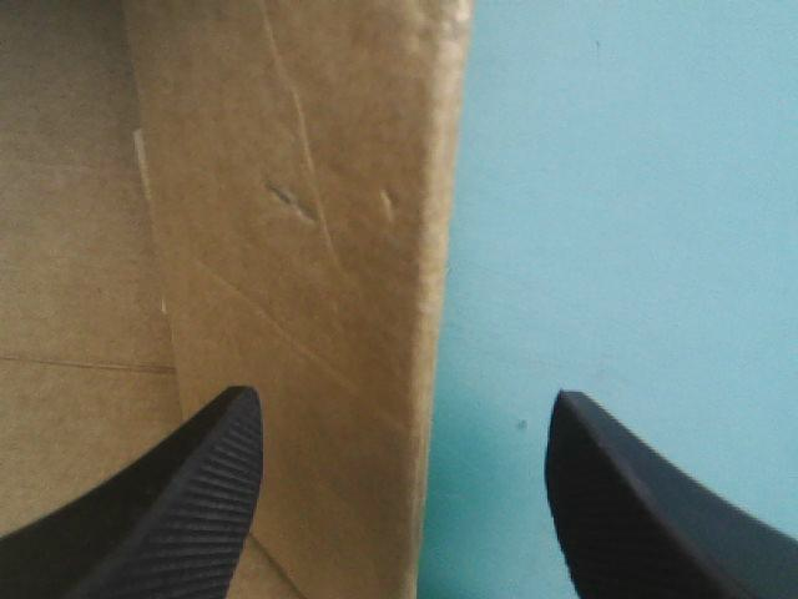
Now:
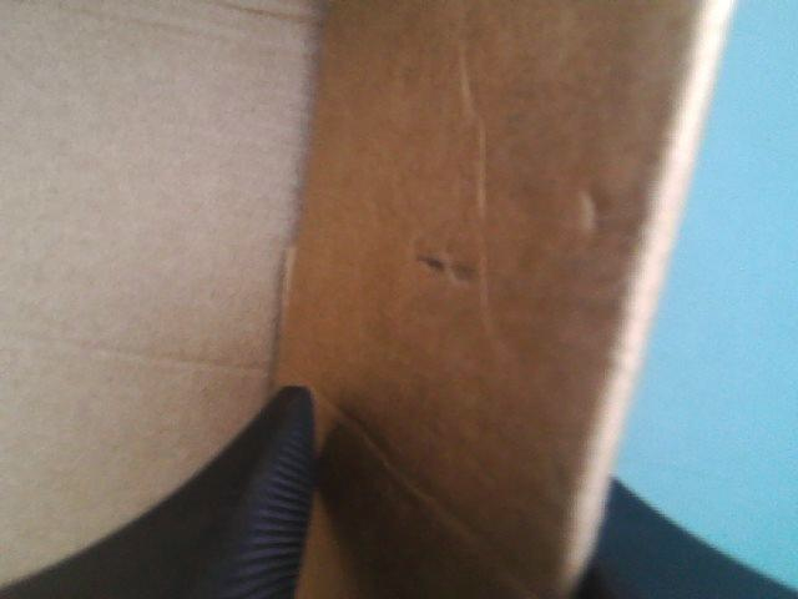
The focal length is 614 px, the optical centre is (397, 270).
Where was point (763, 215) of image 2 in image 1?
[720, 110]
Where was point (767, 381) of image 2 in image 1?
[742, 218]
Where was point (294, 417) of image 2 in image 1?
on the gripper
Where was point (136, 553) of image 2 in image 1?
on the gripper
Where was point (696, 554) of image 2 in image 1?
on the gripper
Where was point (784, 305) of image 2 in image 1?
[747, 167]
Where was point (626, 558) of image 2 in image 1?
on the gripper
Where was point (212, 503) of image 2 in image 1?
on the gripper
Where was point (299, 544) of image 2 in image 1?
on the gripper
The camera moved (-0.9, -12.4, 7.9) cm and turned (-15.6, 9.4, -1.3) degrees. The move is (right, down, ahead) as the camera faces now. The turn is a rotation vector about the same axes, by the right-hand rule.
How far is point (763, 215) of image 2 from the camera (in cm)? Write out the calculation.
Match in image 1: (720, 110)
Lens distortion: small
Corrected for the turn = (720, 110) rotated by (15.6, -9.4, 1.3) degrees = (633, -60)
Disparity in y = -60 − 215 = -275 px
Pixels from centre = -60 − 270 = -330 px
Depth = (focal length × move down − pixels from centre × move ahead) / disparity = (614 × (-12.4) − (-330) × 7.9) / (-275) = (-7613.6 − (-2607)) / (-275) = -5006.6 / (-275) = 18.2 cm
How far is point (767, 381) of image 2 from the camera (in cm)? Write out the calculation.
Match in image 1: (742, 218)
Lens distortion: small
Corrected for the turn = (742, 218) rotated by (15.6, -9.4, 1.3) degrees = (638, 59)
Disparity in y = 59 − 381 = -322 px
Pixels from centre = 59 − 270 = -211 px
Depth = (focal length × move down − pixels from centre × move ahead) / disparity = (614 × (-12.4) − (-211) × 7.9) / (-322) = (-7613.6 − (-1666.9)) / (-322) = -5946.7 / (-322) = 18.5 cm
